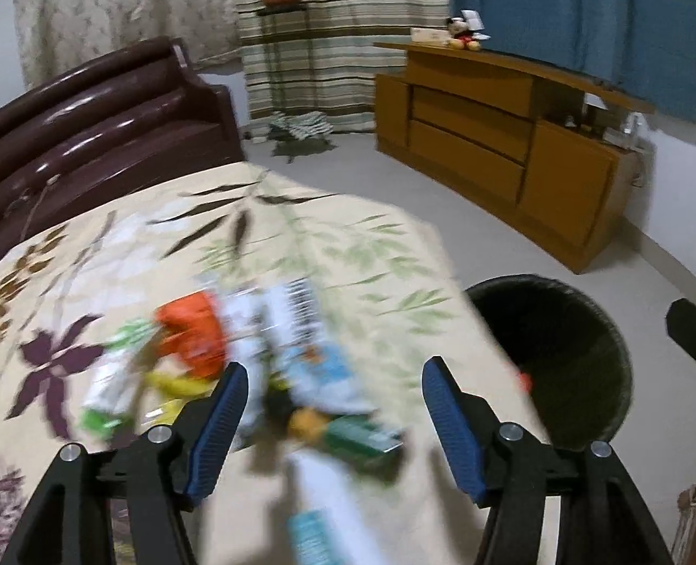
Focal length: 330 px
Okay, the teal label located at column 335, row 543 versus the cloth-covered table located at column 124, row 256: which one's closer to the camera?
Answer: teal label
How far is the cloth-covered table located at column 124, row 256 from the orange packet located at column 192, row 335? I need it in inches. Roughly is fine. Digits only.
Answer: 8
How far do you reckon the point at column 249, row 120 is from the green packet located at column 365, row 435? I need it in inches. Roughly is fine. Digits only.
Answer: 98
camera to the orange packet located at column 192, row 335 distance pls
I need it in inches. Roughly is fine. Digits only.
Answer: 7
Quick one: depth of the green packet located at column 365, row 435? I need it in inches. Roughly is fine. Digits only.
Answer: 5
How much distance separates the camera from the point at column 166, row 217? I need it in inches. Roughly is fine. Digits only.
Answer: 14
